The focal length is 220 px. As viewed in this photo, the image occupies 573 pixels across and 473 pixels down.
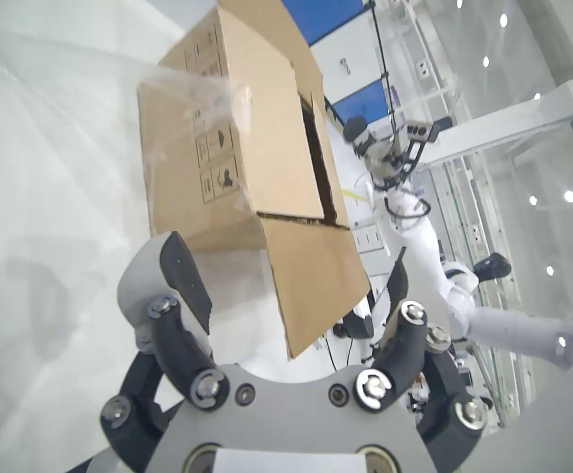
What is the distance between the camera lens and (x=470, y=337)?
0.47 metres

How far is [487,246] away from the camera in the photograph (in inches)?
276.85

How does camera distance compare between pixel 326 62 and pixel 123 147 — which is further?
pixel 326 62

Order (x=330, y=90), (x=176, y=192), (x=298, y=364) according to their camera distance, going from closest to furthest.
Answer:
1. (x=176, y=192)
2. (x=298, y=364)
3. (x=330, y=90)

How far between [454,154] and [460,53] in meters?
3.34

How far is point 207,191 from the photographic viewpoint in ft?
0.72

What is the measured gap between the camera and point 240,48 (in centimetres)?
23.0

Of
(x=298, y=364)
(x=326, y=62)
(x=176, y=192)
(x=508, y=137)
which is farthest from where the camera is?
(x=508, y=137)

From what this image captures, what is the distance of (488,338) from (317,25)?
10.789ft

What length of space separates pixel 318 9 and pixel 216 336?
3218 mm

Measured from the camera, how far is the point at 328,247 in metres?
0.32

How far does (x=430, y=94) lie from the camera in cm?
651.1

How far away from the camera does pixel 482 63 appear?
583.5 centimetres

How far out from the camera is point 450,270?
5.455 feet

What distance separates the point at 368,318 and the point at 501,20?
350.18 inches

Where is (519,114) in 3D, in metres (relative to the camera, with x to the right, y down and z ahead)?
(6.011, -3.154, 5.010)

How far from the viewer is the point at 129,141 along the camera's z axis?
276mm

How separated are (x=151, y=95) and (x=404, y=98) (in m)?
8.56

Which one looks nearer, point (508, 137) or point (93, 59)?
point (93, 59)

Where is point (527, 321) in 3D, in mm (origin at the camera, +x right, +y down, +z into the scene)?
(515, 184, 418)

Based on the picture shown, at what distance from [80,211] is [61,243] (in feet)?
0.12

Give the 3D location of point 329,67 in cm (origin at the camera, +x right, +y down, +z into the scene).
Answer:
(61.2, -242.3, 309.2)
